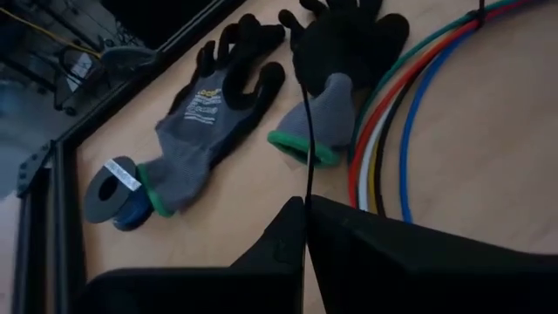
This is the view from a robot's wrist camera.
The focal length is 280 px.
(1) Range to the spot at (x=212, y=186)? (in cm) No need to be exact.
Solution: 26
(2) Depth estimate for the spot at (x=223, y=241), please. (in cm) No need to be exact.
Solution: 23
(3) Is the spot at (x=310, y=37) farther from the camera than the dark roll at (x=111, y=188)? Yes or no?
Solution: No.
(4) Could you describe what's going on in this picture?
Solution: A pair of grey and black work gloves with green cuffs lies on a tan surface, with what look like two rolls of tape, one dark and one blue, next to the left glove. A bundle of colourful cables curves down on the right. Dark gripper parts and a thin black cable are in the foreground, and the area beyond the table edge is dim and cluttered.
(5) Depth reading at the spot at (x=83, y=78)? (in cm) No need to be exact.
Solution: 206
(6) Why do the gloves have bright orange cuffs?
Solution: The edges of the cuffs are actually green, not orange.
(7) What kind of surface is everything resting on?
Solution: Everything is resting on a flat, tan tabletop with a black frame along its edge.
